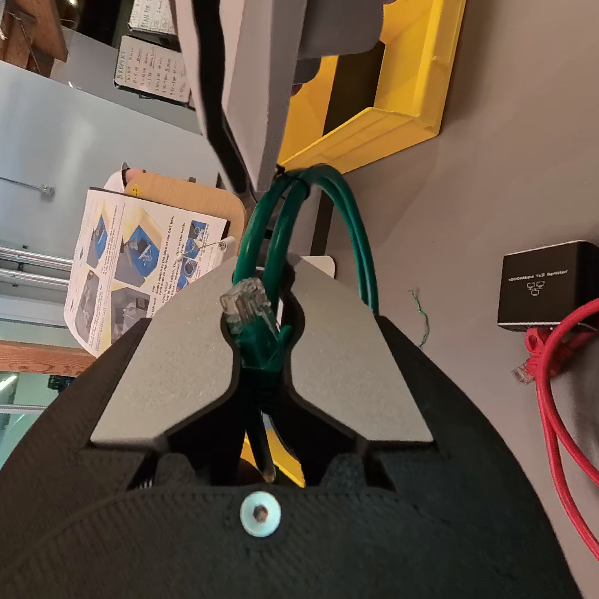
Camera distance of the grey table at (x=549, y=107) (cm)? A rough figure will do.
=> 29 centimetres
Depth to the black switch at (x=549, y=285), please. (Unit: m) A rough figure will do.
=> 0.25 metres
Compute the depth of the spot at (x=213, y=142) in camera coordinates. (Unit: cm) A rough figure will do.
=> 11 centimetres
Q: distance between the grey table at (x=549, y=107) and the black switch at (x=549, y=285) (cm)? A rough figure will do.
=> 16 centimetres
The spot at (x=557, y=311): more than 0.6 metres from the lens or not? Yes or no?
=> No
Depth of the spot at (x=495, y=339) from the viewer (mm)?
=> 297 millimetres
